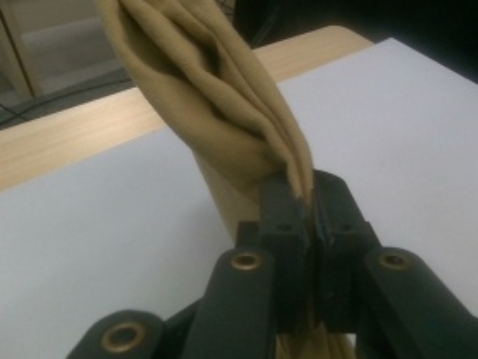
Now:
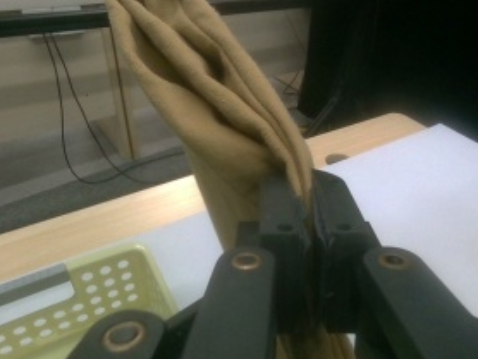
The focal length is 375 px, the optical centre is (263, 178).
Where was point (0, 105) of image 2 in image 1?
out of view
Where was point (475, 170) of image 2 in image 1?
[435, 100]
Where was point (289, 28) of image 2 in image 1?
out of view
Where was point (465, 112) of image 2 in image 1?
[418, 28]
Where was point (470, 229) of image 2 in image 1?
[431, 184]
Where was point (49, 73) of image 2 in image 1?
out of view
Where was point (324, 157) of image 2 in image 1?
hidden
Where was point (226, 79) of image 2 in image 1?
moved
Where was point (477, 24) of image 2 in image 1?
out of view
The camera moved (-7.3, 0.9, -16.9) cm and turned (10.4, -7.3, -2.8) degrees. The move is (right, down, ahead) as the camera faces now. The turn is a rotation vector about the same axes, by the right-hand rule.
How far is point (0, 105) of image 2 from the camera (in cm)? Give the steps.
In image 1: out of view, so can't triangulate
Estimated depth ≈ 121.8 cm
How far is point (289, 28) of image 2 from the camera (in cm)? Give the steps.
In image 1: out of view, so can't triangulate
Estimated depth ≈ 179.7 cm
